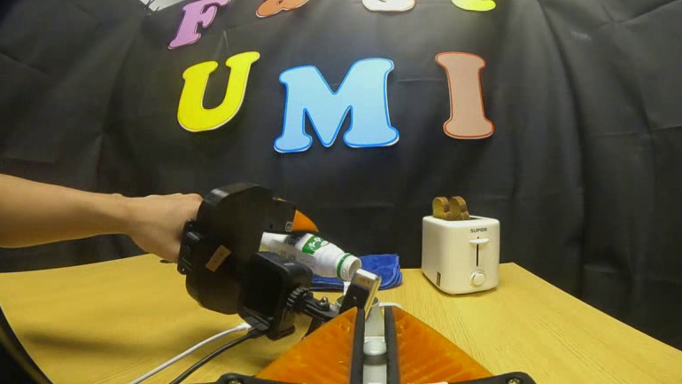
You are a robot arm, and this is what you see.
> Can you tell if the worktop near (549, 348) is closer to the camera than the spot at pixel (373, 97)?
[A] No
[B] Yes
B
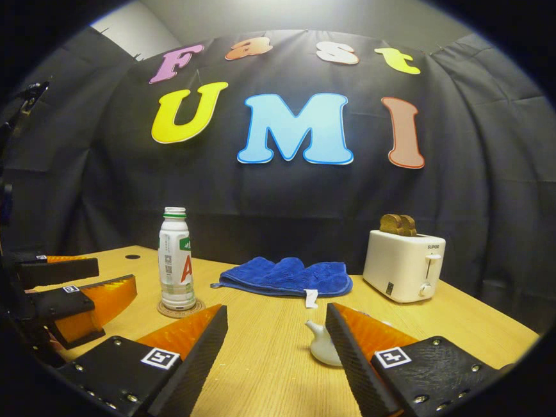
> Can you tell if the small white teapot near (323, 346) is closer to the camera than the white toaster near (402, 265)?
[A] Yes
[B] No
A
